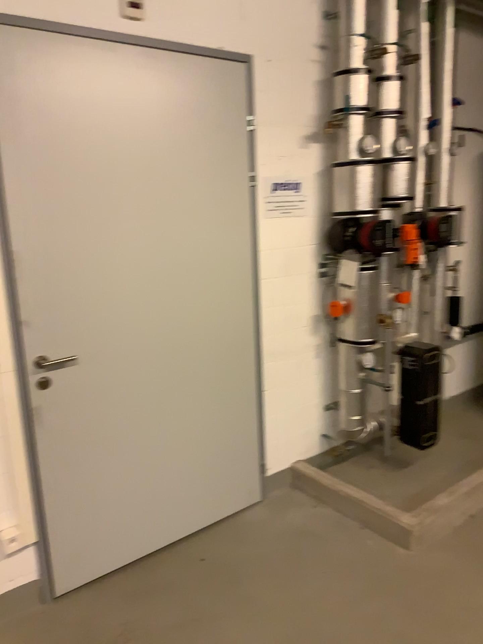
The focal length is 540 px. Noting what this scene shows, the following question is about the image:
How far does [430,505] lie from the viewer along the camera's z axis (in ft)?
8.44

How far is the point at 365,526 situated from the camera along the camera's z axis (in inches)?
103

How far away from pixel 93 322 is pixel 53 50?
1.02 m

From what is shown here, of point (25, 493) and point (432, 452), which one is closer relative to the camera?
point (25, 493)

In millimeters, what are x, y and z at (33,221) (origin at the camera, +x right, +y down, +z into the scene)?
(-764, -344, 1972)

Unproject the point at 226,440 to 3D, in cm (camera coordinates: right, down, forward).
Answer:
(-7, 64, 272)

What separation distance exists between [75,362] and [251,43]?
5.45 ft

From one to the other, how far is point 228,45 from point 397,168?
3.59ft

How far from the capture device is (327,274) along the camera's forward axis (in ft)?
9.91

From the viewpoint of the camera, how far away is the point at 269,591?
2.22 m

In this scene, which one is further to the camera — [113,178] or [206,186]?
[206,186]

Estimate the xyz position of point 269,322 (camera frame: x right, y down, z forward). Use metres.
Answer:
(0.15, 0.04, 2.80)

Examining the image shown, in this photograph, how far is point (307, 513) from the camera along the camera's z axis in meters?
2.76

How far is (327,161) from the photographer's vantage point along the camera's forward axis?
9.53ft

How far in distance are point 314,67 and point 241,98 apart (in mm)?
530

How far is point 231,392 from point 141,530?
0.77 m

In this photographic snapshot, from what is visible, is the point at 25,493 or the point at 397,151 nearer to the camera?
the point at 25,493

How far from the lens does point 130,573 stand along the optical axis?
237cm

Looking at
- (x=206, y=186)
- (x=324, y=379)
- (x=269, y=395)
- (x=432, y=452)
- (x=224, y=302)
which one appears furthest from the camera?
(x=432, y=452)

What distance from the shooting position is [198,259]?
2463 mm

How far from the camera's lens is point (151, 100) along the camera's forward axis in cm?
221

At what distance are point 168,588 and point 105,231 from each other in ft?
4.96

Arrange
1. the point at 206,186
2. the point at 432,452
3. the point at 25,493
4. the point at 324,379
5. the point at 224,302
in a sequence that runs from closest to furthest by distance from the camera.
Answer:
1. the point at 25,493
2. the point at 206,186
3. the point at 224,302
4. the point at 324,379
5. the point at 432,452
